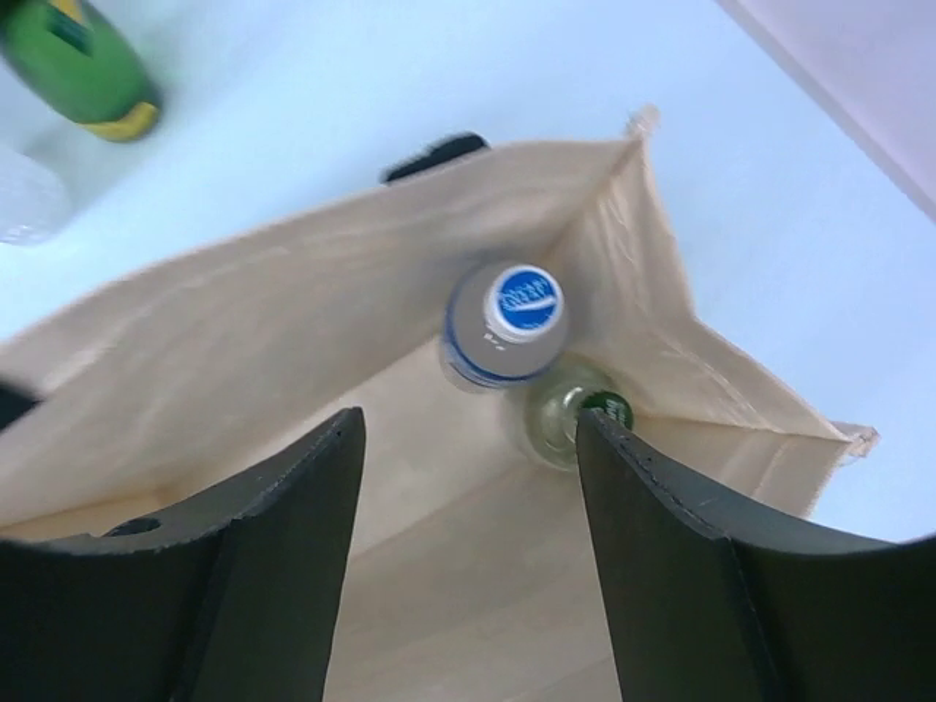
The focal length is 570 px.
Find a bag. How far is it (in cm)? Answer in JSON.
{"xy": [473, 600], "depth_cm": 29.1}
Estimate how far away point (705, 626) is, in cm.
6.9
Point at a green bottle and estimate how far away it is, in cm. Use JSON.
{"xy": [60, 44], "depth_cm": 33.5}
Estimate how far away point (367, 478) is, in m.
0.418
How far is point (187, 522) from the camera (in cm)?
7.6
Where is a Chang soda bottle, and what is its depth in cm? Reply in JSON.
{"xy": [505, 329], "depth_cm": 23.6}
